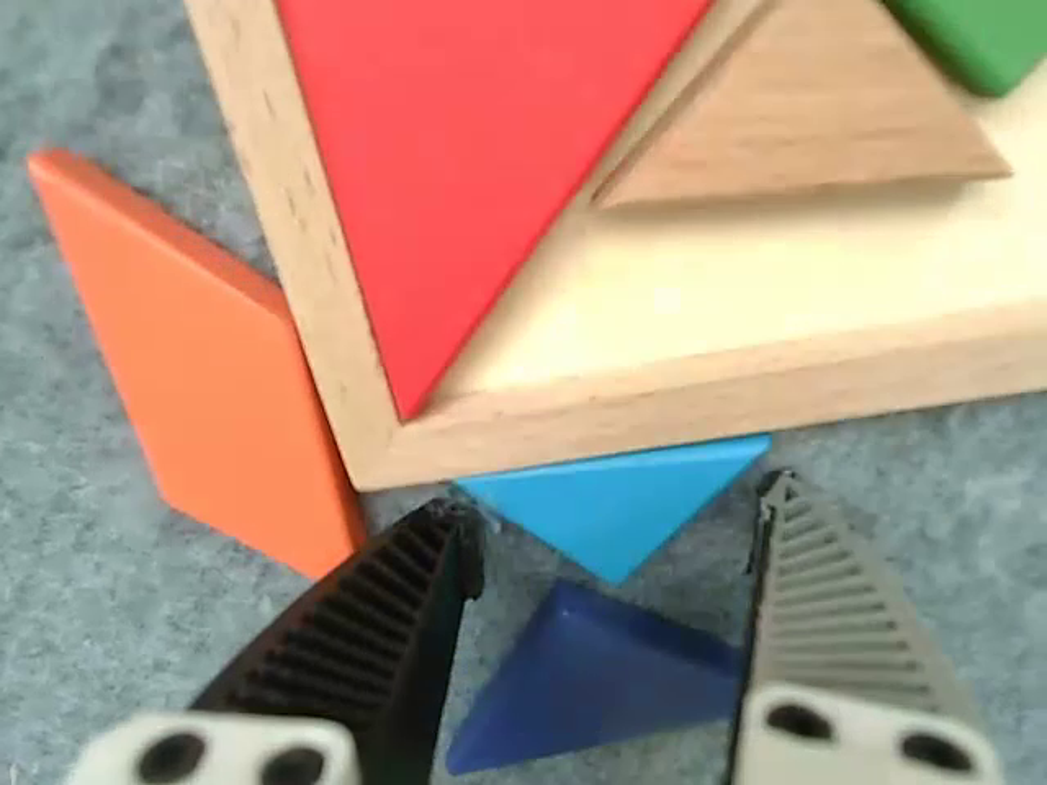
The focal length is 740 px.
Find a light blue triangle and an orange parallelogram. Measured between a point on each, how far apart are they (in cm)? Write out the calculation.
Light blue triangle: at (614, 499), depth ≈ 11.0 cm
Orange parallelogram: at (188, 352), depth ≈ 9.7 cm
Difference in the image plane ≈ 6.1 cm
Depth difference = 11.0 − 9.7 = 1.3 cm
Total distance = √(difference in the image plane² + depth difference²) = √(6.1² + 1.3²) = 6.2 cm
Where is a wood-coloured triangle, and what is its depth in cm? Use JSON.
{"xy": [810, 121], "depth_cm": 8.5}
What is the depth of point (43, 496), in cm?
11.9
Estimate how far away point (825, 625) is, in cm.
8.8
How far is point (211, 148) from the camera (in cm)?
9.4
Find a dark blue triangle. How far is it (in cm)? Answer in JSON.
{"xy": [596, 669], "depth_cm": 12.5}
